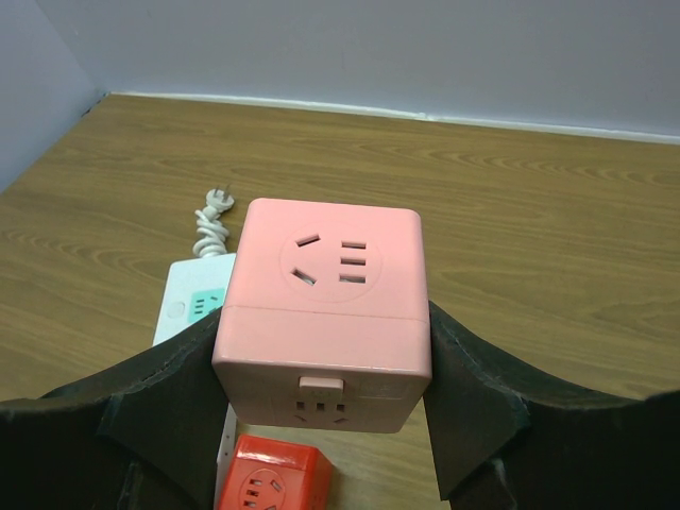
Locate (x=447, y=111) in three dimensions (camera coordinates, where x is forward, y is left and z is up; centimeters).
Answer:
(55.8, -14.1, 19.6)

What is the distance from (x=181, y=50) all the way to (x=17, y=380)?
0.505 meters

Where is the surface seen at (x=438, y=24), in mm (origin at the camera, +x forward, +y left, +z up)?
(475, -110, 266)

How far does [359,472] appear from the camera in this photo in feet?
1.042

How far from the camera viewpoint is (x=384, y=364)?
0.361 ft

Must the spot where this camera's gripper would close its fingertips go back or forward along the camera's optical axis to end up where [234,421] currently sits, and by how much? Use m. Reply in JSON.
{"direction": "forward", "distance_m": 0.201}

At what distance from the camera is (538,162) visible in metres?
0.478

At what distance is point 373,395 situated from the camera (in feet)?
0.394

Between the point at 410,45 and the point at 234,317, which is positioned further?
the point at 410,45

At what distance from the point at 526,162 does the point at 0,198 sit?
0.730 metres

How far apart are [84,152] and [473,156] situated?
581 mm

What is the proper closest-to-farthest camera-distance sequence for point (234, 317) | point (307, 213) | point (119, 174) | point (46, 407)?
point (46, 407), point (234, 317), point (307, 213), point (119, 174)

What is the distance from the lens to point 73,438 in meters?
0.060

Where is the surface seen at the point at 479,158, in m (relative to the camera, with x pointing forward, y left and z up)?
(0.496, -0.163, 0.117)

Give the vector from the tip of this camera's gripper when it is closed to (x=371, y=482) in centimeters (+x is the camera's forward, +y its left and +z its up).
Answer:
(16.3, -2.7, -14.9)

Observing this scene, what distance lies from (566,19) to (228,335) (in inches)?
19.10

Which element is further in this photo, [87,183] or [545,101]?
[87,183]

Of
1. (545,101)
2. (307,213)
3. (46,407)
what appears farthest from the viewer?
(545,101)

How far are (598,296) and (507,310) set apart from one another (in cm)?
8.1

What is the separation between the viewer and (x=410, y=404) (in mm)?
124

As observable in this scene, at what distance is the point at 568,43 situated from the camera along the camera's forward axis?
1.447 ft

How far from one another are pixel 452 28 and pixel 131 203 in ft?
1.491

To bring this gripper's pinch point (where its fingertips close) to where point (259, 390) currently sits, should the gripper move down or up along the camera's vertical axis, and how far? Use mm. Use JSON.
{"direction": "down", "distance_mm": 19}

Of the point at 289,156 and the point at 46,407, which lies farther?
the point at 289,156

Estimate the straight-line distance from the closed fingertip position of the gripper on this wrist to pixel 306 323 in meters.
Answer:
0.035

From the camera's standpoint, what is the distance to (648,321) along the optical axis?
1.145 feet

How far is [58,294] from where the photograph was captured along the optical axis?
478 mm
